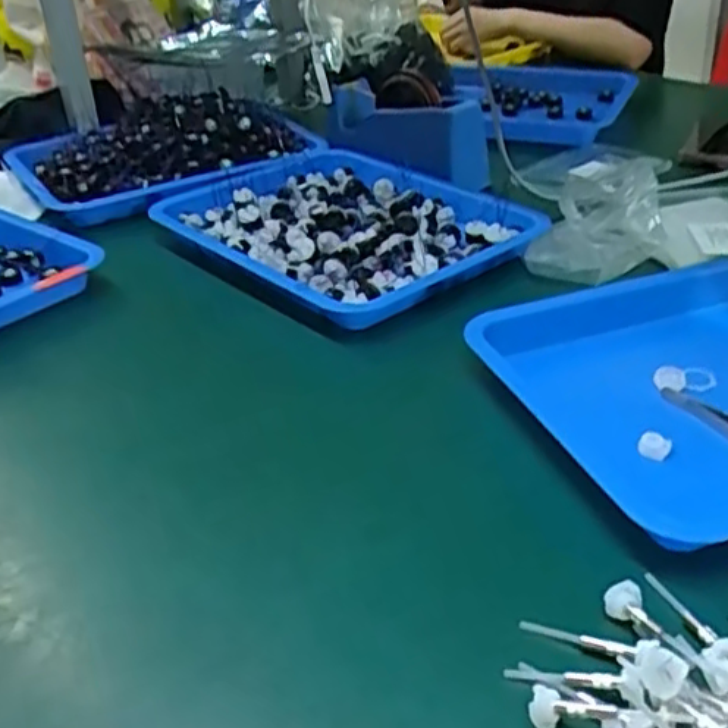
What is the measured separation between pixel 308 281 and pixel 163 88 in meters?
0.47

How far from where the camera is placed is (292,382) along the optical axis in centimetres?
63.4

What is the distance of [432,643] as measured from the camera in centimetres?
44.0

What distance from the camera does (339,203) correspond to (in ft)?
2.77

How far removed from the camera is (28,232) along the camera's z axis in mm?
822

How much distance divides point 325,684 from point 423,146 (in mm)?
632

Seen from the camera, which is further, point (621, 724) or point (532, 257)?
point (532, 257)

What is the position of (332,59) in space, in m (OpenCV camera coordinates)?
(-0.043, -0.417, 1.179)

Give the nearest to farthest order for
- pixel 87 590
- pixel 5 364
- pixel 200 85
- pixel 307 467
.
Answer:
pixel 87 590
pixel 307 467
pixel 5 364
pixel 200 85

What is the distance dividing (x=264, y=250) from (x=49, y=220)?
0.794 feet

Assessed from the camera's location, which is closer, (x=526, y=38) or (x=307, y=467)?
(x=307, y=467)

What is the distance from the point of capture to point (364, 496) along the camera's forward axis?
0.53m

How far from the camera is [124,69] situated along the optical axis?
1.07 metres

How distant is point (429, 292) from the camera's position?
71.0 cm

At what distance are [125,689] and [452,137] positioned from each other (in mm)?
662

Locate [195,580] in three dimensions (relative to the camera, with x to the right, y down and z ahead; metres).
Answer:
(-0.092, 0.118, 0.475)

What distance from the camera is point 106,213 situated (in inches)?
34.79

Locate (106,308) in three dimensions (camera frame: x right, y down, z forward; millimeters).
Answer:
(-226, -48, 758)

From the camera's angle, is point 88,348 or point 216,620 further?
point 88,348

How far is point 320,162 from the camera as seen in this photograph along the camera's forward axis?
938mm

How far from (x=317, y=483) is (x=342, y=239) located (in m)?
0.28

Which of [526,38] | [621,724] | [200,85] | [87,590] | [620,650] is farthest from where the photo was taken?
[526,38]

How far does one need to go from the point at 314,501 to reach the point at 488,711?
0.556 ft
